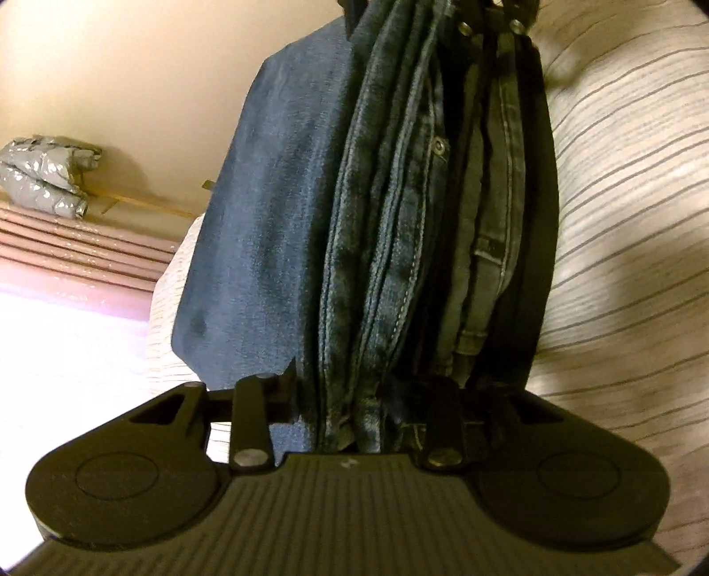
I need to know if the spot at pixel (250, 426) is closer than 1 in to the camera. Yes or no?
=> No.
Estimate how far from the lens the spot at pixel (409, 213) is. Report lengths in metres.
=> It's 0.098 m away.
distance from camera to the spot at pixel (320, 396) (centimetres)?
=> It's about 10.4 cm away.
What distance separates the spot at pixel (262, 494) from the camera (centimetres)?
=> Roughly 4.9 cm.
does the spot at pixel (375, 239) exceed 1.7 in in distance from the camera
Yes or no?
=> Yes.
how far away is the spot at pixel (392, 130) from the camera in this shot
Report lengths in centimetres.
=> It's roughly 9.7 cm from the lens.
